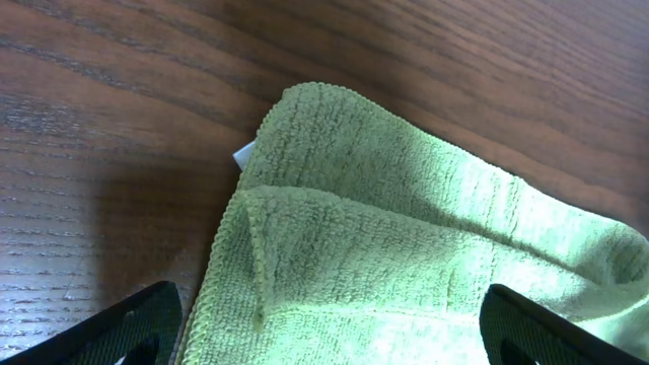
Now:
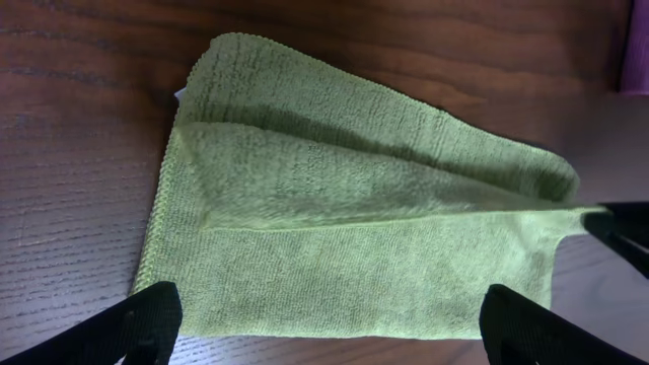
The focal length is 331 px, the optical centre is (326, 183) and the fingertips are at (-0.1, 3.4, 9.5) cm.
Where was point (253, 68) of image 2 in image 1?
[334, 121]
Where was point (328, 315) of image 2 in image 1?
out of view
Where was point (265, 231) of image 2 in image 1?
[330, 322]
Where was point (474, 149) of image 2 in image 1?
[548, 222]
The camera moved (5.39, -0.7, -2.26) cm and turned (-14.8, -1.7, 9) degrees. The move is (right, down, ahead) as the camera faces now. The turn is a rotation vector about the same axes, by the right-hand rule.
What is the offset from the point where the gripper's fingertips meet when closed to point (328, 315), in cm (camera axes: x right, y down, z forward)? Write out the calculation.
Same point in image 1: out of view, so can't triangulate
Depth ≈ 20.0 cm
Right of the camera = (x − centre x) × depth / focal length = (328 − 326) × 20.0 / 331 = 0.1 cm
Down from the camera = (y − centre y) × depth / focal length = (315 − 183) × 20.0 / 331 = 8.0 cm
Offset = (right, down, depth) − fingertips = (0.1, 8.0, 20.0) − (-0.1, 3.4, 9.5) = (0.2, 4.6, 10.5) cm
Between the fingers? no
